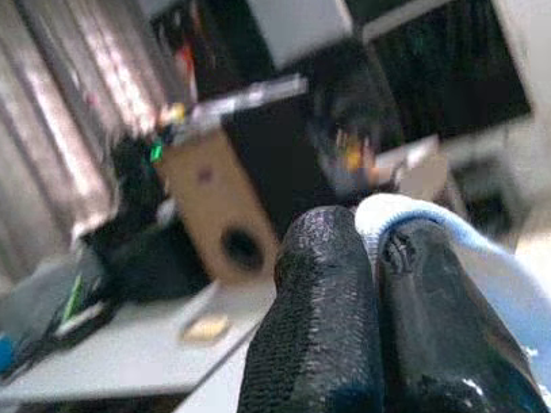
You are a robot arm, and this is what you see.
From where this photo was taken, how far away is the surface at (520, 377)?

Approx. 59 mm

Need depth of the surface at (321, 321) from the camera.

Approx. 65 mm

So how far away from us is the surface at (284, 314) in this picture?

Approx. 69 mm

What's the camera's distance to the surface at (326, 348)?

Approx. 62 mm

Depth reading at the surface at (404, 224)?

Approx. 83 mm

